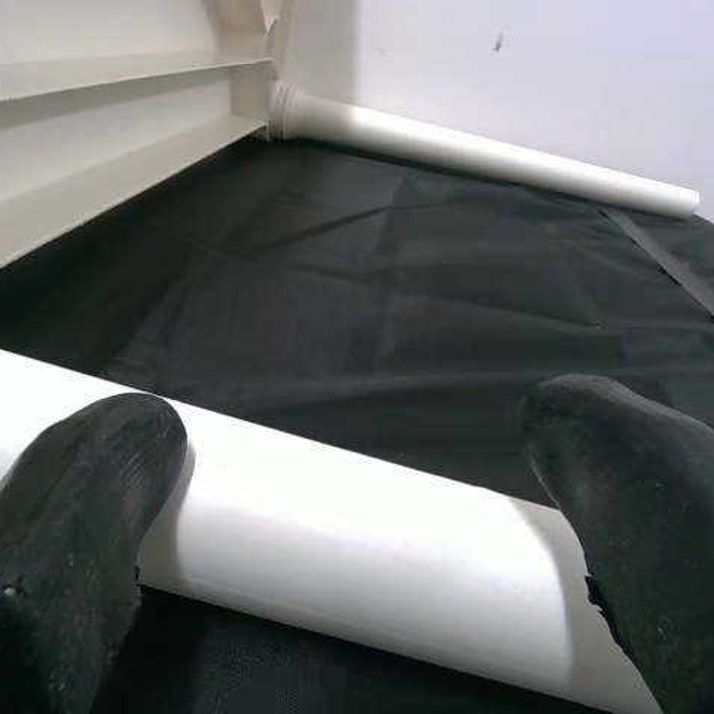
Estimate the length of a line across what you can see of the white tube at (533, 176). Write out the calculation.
Actual span ≈ 35.9 cm
Opposite edges: (273, 108), (689, 217)
Span in pixels = sqrt((689 - 273)^2 + (217 - 108)^2) = 430 px
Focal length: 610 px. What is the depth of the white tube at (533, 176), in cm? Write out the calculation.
Distance from the camera = focal length * actual span / span in pixels = 610 * 35.9 / 430 = 50.9 cm
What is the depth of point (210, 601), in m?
0.11
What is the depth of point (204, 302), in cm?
22.5
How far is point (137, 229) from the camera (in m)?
0.28
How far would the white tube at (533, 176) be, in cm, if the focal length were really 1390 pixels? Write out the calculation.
Distance from the camera = focal length * actual span / span in pixels = 1390 * 35.9 / 430 = 116.0 cm
